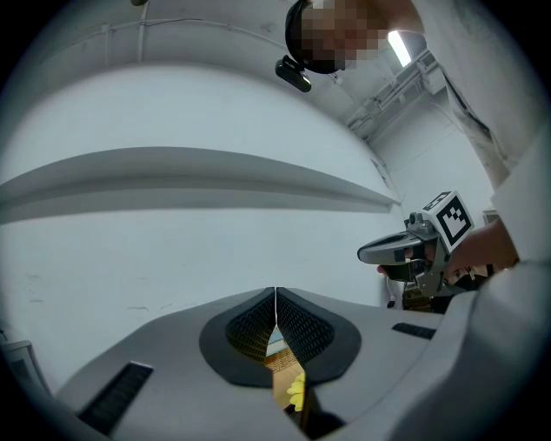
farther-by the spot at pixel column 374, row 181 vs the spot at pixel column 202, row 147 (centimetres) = 84.8
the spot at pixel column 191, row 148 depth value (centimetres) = 36.4
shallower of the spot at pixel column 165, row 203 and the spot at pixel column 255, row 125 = spot at pixel column 165, row 203
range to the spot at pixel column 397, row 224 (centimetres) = 167.3
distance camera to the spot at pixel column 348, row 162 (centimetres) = 99.0
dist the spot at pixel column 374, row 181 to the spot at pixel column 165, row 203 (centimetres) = 176.1
